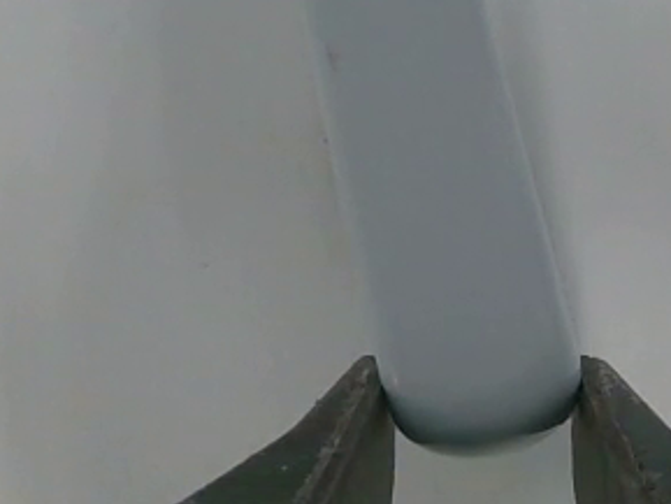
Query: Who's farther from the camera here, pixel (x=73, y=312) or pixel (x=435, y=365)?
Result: Pixel (x=73, y=312) is the more distant one.
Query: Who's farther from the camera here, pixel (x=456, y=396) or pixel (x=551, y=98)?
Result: Pixel (x=551, y=98) is the more distant one.
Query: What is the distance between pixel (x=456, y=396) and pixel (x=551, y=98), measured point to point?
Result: About 6.9 centimetres, straight-line.
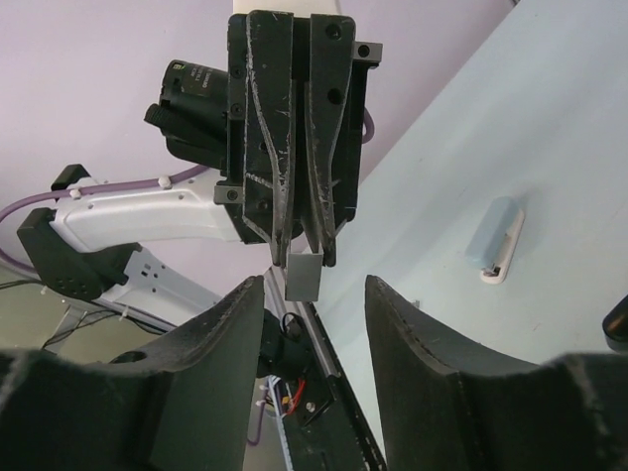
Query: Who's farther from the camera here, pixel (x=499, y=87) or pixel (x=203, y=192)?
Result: Pixel (x=499, y=87) is the more distant one.
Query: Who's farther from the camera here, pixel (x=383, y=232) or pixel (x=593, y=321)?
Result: Pixel (x=383, y=232) is the more distant one.
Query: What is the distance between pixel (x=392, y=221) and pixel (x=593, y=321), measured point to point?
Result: About 35.4 centimetres, straight-line.
